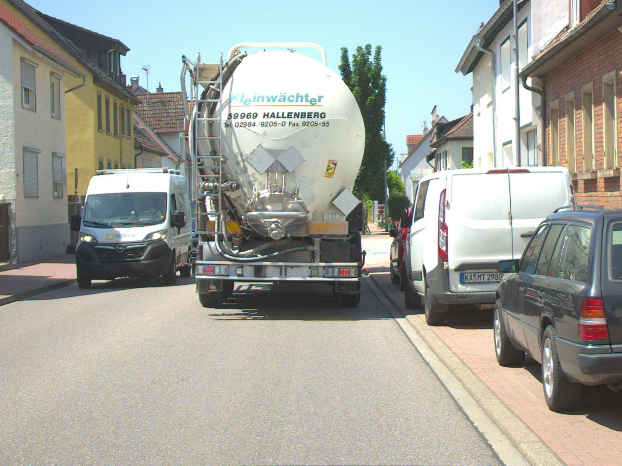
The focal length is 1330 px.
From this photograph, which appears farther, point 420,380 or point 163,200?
point 163,200

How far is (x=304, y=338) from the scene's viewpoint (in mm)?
15817

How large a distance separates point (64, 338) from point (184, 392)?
5.61 meters

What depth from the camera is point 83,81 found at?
53834 millimetres

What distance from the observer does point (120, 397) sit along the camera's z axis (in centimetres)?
1086

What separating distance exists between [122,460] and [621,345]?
3232 millimetres

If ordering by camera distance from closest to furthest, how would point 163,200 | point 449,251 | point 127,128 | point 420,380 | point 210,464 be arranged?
point 210,464
point 420,380
point 449,251
point 163,200
point 127,128

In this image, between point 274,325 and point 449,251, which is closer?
point 449,251

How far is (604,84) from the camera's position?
972 inches

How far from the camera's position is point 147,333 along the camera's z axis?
16.4m

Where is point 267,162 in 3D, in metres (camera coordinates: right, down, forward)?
(-0.59, -0.94, 17.93)

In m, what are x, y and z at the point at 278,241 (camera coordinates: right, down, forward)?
(-0.50, 0.13, 20.88)

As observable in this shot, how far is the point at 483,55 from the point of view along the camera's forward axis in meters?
44.5

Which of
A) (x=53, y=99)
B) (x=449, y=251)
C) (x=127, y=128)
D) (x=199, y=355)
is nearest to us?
(x=199, y=355)

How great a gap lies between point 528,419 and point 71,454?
3.27 meters

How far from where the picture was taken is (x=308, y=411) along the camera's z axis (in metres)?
10.2

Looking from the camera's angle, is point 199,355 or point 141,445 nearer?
point 141,445

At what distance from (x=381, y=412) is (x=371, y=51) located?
5495 cm

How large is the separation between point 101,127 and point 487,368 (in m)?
43.0

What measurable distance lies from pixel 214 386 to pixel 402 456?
3.57 metres

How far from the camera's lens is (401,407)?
412 inches

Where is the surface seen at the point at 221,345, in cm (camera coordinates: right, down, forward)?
(-101, 126, 1494)

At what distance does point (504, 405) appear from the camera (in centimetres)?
1021
